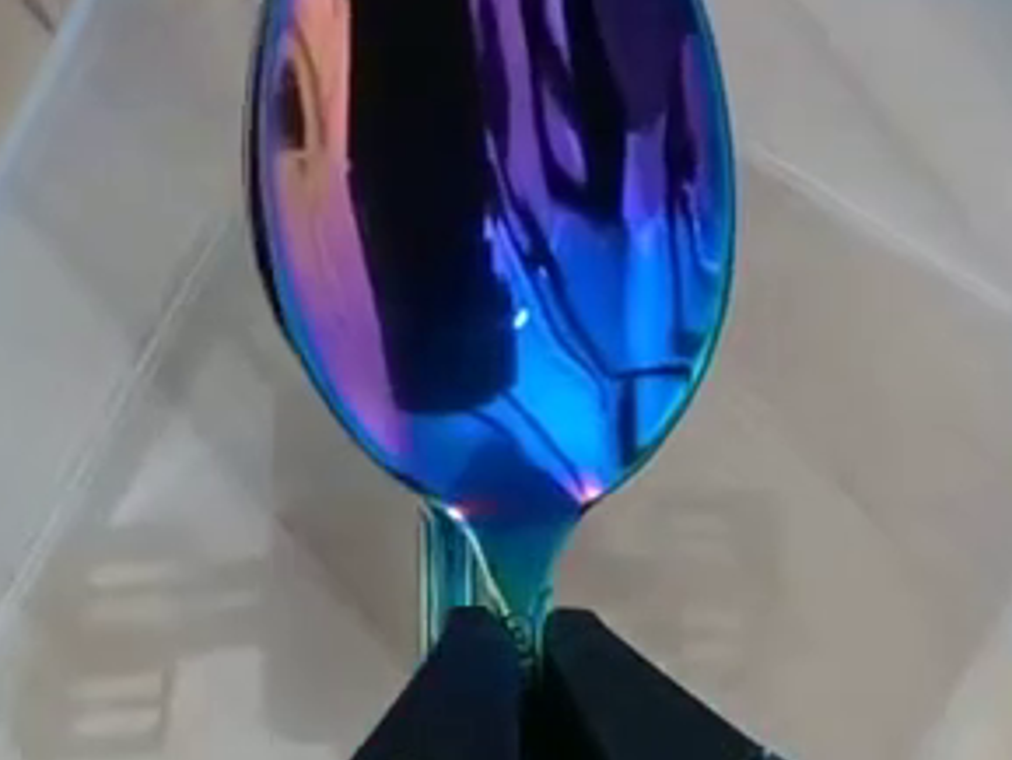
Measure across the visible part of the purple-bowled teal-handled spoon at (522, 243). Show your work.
Real size: about 4.6 cm
Edges: (257, 243), (733, 243)
Size in the image = 733 - 257 = 476 px
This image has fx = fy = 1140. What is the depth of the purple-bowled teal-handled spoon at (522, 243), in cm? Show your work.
Distance from the camera = focal length * real size / size in the image = 1140 * 4.6 / 476 = 11.0 cm
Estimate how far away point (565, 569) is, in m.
0.157
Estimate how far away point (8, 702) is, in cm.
15.4
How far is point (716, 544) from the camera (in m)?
0.158
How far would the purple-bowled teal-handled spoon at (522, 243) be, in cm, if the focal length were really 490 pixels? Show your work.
Distance from the camera = focal length * real size / size in the image = 490 * 4.6 / 476 = 4.7 cm
